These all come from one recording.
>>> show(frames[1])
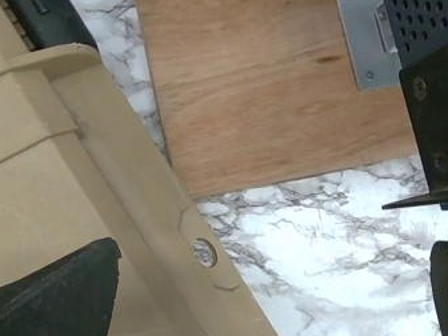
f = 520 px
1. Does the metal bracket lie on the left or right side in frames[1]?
right
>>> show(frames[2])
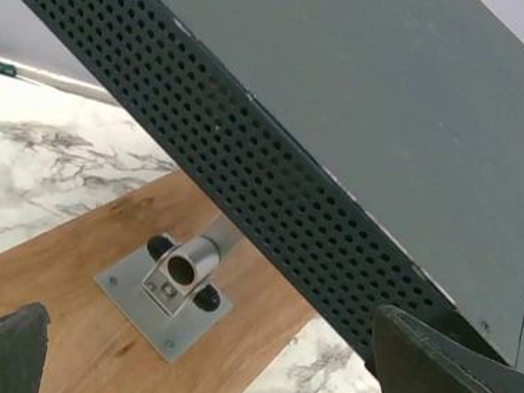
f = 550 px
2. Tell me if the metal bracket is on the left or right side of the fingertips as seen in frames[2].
left
